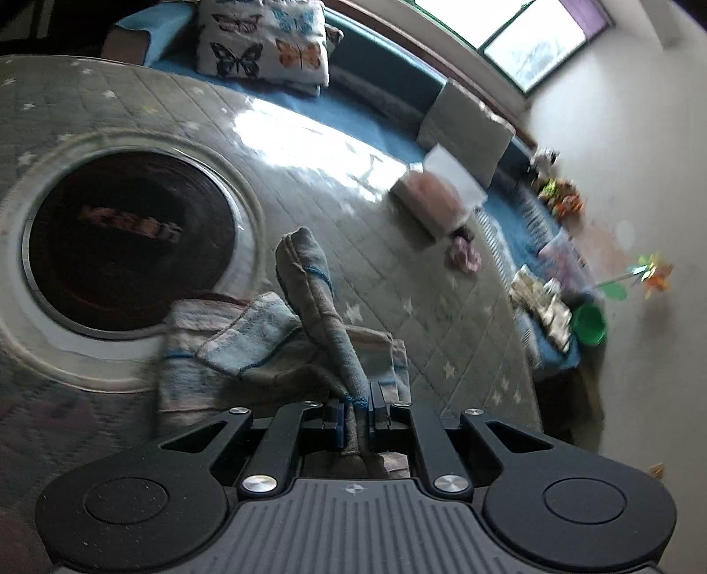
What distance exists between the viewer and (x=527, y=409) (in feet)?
1.519

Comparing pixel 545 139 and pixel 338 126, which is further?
pixel 545 139

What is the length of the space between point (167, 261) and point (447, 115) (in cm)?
187.8

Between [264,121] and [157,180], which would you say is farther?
[264,121]

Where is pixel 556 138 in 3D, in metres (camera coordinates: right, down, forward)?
(1.570, -1.360, 1.991)

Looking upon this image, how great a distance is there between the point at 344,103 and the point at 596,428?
221.6cm

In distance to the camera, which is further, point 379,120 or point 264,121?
point 379,120

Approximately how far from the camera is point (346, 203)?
44.4 cm

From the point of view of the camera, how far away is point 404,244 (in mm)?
474

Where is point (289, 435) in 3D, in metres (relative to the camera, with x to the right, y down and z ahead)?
(-0.018, 0.033, 0.081)

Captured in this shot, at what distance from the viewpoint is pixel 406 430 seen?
9.5 cm

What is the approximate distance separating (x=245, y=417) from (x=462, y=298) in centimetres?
45.1

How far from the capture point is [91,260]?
22.0 centimetres

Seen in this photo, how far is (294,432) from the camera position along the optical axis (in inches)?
3.27

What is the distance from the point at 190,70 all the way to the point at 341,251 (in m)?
1.217

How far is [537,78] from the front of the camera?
209.2cm

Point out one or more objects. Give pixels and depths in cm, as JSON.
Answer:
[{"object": "quilted star-patterned table cover", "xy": [420, 300], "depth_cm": 43.1}, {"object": "round dark disc", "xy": [123, 247], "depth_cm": 24.5}, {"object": "tissue box", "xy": [431, 202], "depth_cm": 50.1}, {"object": "butterfly pillow", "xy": [265, 44], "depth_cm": 100.6}, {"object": "green bowl", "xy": [587, 324], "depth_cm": 154.4}]

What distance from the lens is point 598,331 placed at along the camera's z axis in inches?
58.77
